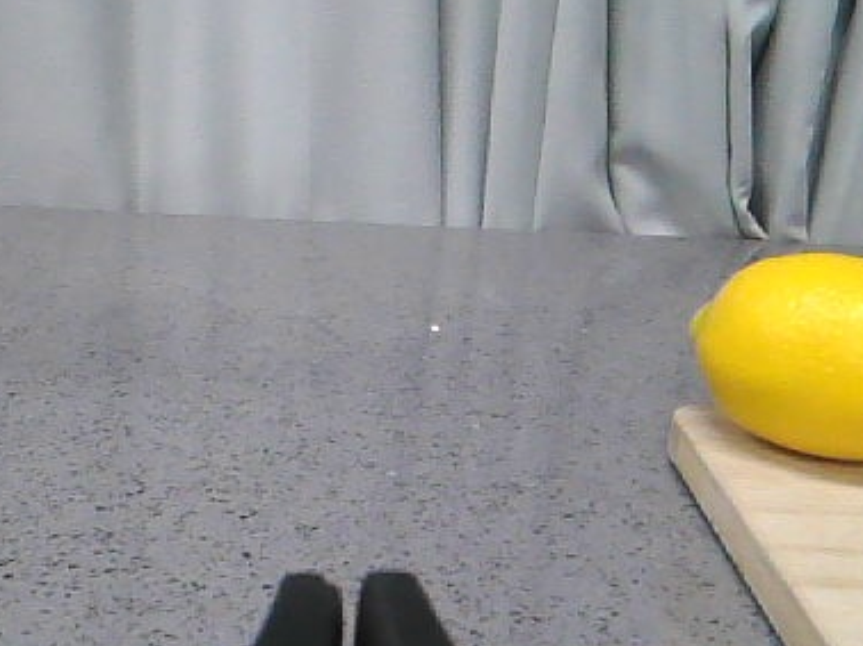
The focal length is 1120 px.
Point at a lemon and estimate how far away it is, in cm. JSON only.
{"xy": [850, 354], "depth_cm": 33.3}
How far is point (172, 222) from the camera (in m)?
0.69
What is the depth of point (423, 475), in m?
0.38
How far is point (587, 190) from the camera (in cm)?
70.8
